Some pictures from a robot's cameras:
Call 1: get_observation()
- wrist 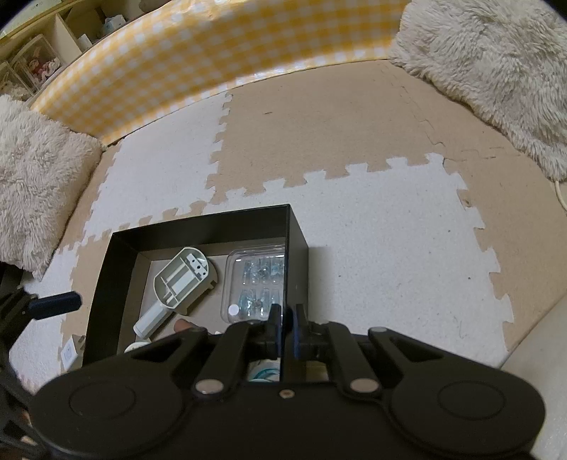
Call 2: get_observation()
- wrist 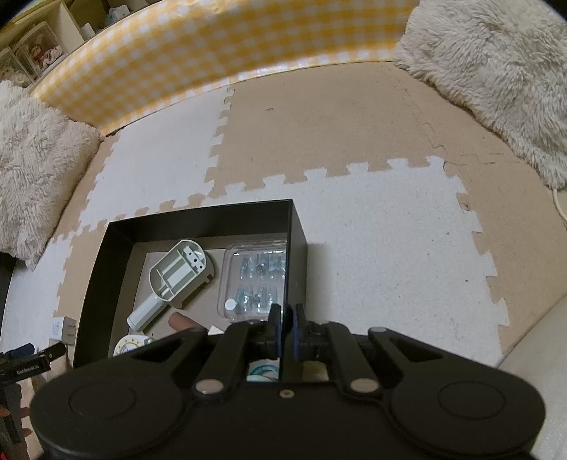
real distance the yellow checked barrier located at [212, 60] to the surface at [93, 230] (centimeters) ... 36.3
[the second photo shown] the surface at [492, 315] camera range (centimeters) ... 17.2
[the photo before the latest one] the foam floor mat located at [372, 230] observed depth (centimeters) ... 23.4
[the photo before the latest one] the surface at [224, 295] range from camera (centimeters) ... 23.8
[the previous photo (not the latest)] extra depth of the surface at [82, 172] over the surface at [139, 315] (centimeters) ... 17.2
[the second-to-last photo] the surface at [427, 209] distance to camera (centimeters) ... 22.8
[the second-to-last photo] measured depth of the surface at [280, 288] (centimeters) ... 22.7
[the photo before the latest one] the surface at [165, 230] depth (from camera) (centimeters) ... 22.7
